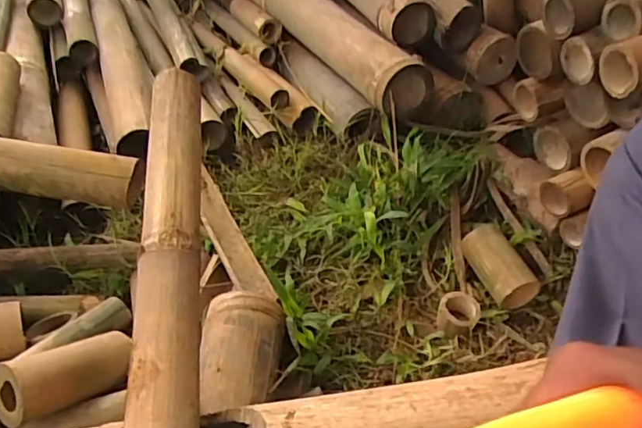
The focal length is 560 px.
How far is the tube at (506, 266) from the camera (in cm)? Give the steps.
Endpoints: (471, 230), (527, 304)
Real size ~ 11.7 cm
Apparent size = sqrt((527 - 471)**2 + (304 - 230)**2) = 93 px
Depth = focal length * real size / apparent size = 560 * 11.7 / 93 = 70.5 cm
